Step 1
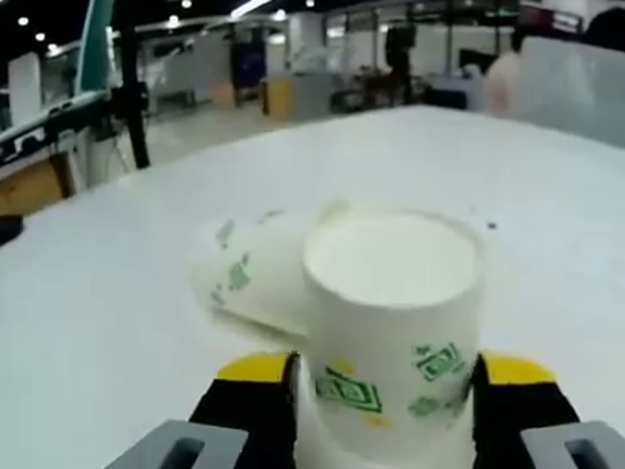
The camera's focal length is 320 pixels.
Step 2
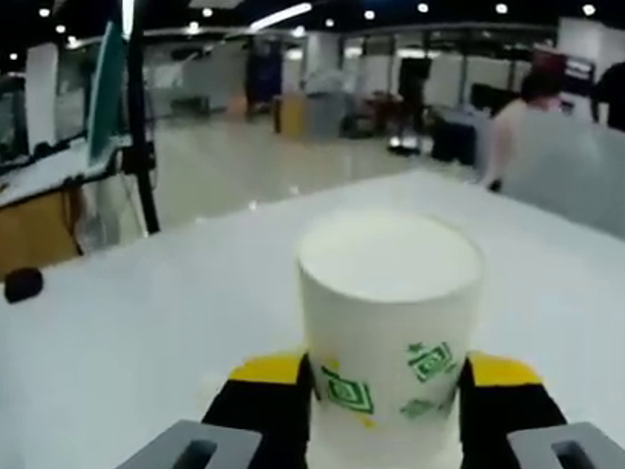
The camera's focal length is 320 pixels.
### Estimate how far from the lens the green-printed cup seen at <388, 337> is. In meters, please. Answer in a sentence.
Its depth is about 0.072 meters.

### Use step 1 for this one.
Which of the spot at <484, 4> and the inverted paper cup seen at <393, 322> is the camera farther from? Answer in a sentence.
The spot at <484, 4> sits farther back.

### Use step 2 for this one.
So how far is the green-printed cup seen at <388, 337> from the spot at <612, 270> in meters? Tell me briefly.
Somewhere around 0.626 meters.

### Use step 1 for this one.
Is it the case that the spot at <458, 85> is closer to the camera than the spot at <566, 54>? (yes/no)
No.

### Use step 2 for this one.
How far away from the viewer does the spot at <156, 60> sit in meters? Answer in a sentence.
The camera is 4.981 meters from the spot at <156, 60>.

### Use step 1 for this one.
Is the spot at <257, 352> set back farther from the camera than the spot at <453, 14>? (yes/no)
No.

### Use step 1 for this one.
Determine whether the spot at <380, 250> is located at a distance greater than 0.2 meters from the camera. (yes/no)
No.

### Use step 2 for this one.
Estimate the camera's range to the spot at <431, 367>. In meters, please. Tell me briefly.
Somewhere near 0.076 meters.

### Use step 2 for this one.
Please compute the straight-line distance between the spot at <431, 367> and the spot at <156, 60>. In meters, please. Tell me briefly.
About 6.608 meters.

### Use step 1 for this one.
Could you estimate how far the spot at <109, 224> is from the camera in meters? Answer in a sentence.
Its depth is about 0.326 meters.

